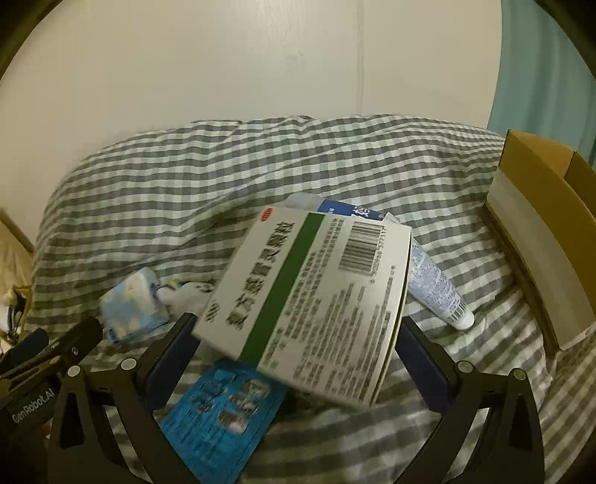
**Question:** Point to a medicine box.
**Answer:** (313, 294)

